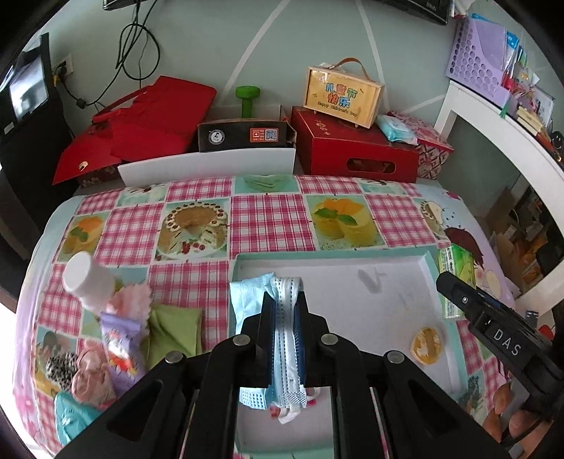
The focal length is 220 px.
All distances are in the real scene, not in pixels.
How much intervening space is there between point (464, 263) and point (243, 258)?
236 mm

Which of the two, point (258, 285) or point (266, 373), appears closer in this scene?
point (266, 373)

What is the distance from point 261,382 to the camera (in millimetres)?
61

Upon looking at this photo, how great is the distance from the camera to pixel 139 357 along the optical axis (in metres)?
0.152

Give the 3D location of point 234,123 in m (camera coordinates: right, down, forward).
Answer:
(-0.088, -0.229, 0.363)

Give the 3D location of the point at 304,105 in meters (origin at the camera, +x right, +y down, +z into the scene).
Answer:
(0.067, -0.387, 0.521)

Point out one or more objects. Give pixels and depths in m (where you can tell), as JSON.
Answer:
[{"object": "green dumbbell", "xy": [247, 99], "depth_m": 0.521}, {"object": "white roll", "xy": [87, 282]}, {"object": "yellow carry box", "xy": [344, 95], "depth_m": 0.452}, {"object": "dark box", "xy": [243, 136], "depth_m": 0.383}, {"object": "white tray", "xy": [387, 297], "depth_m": 0.263}, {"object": "white shelf", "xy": [493, 123]}]

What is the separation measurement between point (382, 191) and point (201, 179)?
359 millimetres

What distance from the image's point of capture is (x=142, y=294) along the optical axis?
0.660 feet

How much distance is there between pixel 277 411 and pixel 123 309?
0.628ft

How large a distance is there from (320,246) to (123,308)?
0.883 ft

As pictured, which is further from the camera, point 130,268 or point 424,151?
point 424,151

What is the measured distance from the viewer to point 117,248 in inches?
11.00

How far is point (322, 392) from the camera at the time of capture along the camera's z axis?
19.1 centimetres

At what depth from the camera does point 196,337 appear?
0.203 m

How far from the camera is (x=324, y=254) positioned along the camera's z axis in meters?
0.270

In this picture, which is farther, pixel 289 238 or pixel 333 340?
pixel 289 238

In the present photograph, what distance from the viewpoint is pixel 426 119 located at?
1.990ft
